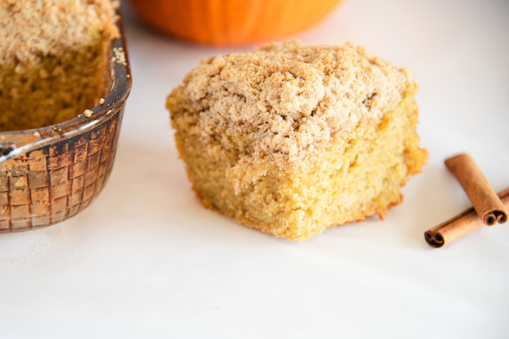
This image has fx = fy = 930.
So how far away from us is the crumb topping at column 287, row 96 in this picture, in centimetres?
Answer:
31.2 cm
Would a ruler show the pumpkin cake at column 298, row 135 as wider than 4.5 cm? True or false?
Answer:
true
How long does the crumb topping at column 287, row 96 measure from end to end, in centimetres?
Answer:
8.5 cm
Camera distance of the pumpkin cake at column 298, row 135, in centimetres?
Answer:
31.2 cm
